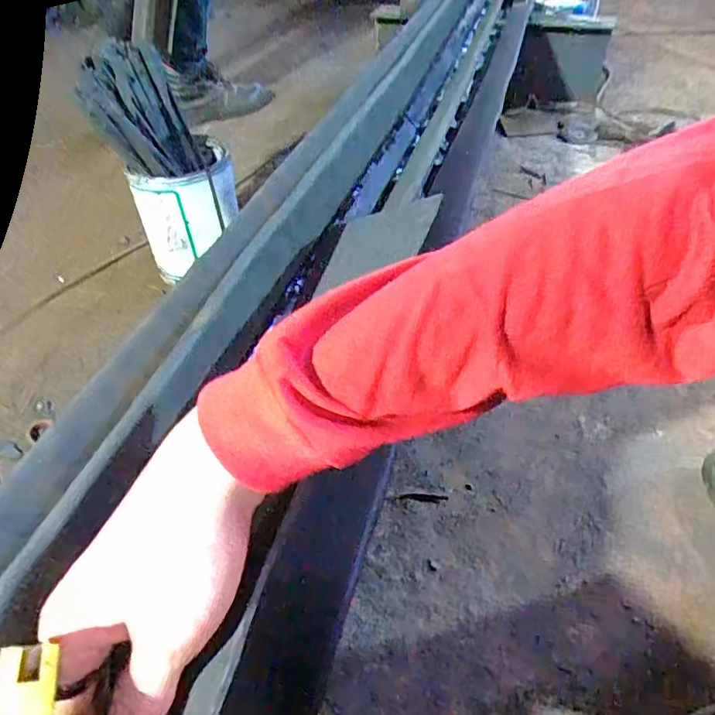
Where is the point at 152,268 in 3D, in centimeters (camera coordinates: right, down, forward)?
(-35.1, -15.3, 95.0)

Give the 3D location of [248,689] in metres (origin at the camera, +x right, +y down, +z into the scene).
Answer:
(-0.097, 0.293, 0.490)

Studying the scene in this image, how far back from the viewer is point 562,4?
4.091ft

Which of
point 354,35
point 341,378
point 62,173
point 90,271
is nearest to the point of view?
point 341,378

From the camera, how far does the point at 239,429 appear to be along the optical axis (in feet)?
0.67

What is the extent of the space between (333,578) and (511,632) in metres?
0.18

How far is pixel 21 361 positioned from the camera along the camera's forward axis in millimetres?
812

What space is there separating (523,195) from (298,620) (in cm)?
95.3

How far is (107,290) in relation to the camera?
93.1cm

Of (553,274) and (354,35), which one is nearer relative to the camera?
(553,274)

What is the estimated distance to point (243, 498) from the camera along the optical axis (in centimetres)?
21.2

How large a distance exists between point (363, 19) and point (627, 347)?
1567mm

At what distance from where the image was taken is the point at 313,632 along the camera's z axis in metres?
0.54

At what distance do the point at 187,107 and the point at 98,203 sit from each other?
388mm

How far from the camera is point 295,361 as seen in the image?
0.21m

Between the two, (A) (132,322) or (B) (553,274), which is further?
(A) (132,322)

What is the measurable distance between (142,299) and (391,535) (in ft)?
1.87

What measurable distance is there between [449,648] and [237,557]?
1.324ft

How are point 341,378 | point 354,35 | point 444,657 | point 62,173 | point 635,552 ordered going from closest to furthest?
point 341,378
point 444,657
point 635,552
point 62,173
point 354,35

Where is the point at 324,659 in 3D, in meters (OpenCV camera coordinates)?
(-0.031, 0.284, 0.520)

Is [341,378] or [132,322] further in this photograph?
[132,322]

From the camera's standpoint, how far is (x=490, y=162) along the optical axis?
115.1 centimetres

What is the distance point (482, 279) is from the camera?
0.685 ft
